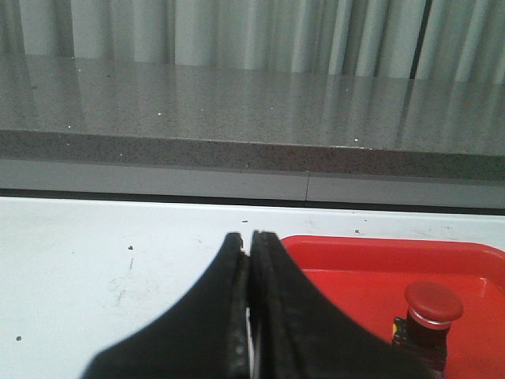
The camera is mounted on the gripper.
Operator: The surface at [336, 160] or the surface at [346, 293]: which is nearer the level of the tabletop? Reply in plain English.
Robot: It's the surface at [346, 293].
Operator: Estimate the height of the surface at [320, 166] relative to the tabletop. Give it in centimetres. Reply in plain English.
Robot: Its height is 6.6 cm.
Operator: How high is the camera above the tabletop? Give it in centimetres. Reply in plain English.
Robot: It's 25.8 cm up.
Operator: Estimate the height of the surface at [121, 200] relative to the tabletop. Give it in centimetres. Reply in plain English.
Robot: It's 0.0 cm up.
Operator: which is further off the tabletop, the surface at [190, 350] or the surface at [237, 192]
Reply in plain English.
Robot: It's the surface at [190, 350].
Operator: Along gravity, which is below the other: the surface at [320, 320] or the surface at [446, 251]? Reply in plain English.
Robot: It's the surface at [446, 251].
